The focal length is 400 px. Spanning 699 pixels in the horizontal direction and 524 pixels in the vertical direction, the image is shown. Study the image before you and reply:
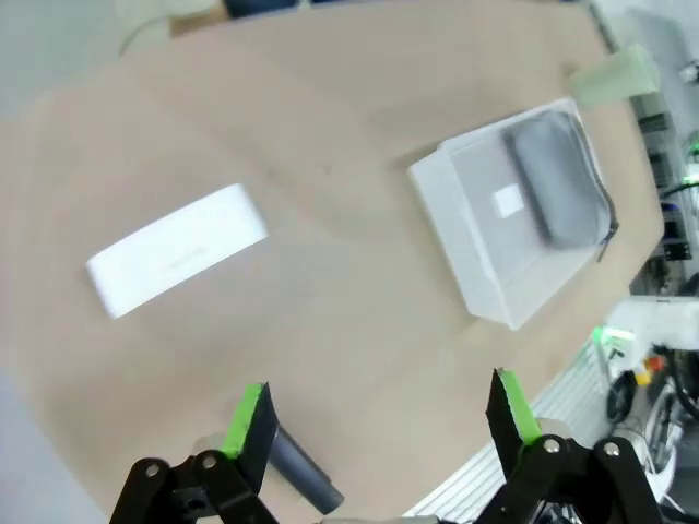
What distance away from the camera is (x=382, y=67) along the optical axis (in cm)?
42.8

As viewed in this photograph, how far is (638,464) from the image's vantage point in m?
0.072

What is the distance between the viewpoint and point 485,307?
0.433 m

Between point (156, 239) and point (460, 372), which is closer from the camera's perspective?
point (156, 239)

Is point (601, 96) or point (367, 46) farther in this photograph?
point (601, 96)

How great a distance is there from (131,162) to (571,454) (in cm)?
37.1

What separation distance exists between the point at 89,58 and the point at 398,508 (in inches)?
57.46

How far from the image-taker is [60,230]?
0.930 ft

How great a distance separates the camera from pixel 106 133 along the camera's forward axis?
301mm

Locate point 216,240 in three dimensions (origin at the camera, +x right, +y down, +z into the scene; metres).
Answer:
(-0.097, -0.020, 0.279)

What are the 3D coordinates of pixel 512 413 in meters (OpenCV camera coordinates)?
(0.049, 0.044, 0.107)

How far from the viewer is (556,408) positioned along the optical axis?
76.8 cm

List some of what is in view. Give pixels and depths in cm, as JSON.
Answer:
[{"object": "block", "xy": [176, 263], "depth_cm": 26.5}]

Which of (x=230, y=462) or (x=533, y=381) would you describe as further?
(x=533, y=381)

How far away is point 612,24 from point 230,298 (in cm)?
175.0

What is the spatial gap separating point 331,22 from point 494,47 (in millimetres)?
273

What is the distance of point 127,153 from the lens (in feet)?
1.019

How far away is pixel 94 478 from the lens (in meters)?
0.283
